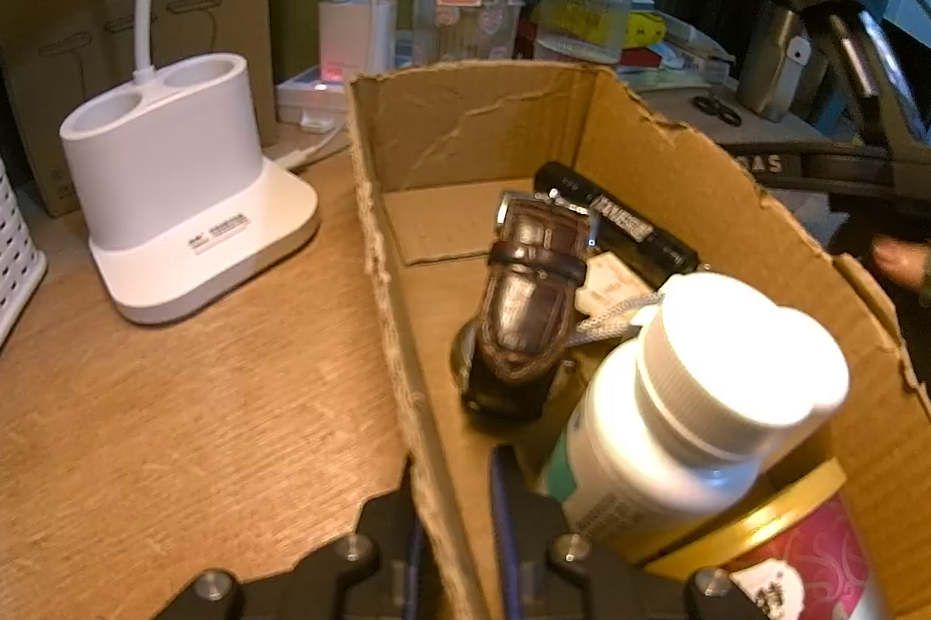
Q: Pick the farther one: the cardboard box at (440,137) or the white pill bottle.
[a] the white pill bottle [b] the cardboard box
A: b
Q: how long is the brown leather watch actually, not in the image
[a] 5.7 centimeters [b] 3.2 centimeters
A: a
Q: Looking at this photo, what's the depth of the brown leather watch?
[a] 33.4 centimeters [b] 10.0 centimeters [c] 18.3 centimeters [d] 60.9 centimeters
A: b
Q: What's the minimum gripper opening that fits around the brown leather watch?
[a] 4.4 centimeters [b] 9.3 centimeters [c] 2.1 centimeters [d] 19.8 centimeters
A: c
